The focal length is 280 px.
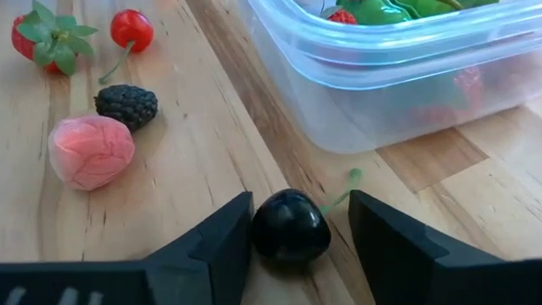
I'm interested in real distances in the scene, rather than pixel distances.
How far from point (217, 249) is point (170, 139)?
9.0 cm

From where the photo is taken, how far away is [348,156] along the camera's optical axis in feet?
0.414

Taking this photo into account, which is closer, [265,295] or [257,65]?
[265,295]

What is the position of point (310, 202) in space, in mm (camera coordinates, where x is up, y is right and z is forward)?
(-17, 13, 95)

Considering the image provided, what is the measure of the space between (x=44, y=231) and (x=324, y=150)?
0.120 metres

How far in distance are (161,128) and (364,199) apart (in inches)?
4.13

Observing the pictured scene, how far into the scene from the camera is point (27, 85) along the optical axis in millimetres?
176

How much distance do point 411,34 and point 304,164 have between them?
72 mm

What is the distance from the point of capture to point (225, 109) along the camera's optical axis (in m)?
0.151

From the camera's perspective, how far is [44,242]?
0.360 feet

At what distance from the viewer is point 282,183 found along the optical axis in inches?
4.71

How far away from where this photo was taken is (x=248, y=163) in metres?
0.128

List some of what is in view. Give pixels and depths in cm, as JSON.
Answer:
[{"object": "red cherry", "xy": [130, 29], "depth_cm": 17.9}, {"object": "blackberry", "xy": [126, 105], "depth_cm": 13.1}, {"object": "strawberry", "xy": [47, 36], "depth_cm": 16.4}, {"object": "dark cherry", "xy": [291, 225], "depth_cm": 8.9}]

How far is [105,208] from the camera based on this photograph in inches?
4.62

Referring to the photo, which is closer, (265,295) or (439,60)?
(439,60)

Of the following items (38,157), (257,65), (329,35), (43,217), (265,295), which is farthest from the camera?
(257,65)

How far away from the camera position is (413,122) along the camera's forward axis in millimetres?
116

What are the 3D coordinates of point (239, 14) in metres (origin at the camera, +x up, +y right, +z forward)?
(0.107, -0.024, 0.218)
